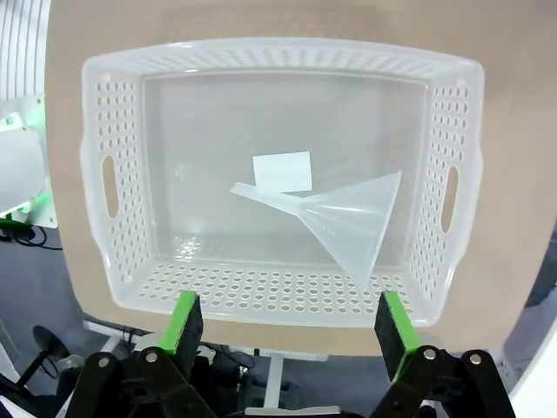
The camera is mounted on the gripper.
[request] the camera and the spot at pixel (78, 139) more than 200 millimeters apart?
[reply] yes
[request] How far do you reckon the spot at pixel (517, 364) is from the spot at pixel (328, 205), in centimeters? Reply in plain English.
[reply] Going straight from the spot at pixel (517, 364) to the spot at pixel (328, 205) covers 63.9 centimeters.
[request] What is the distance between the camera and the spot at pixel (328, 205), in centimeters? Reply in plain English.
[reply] The estimated depth of the spot at pixel (328, 205) from the camera is 28.7 centimeters.
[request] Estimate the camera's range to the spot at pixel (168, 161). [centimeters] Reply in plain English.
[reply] Seen from the camera, the spot at pixel (168, 161) lies at a depth of 28.5 centimeters.
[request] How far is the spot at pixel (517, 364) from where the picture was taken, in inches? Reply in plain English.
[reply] The z-distance from the camera to the spot at pixel (517, 364) is 19.7 inches.
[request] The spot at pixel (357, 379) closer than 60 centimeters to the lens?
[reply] no
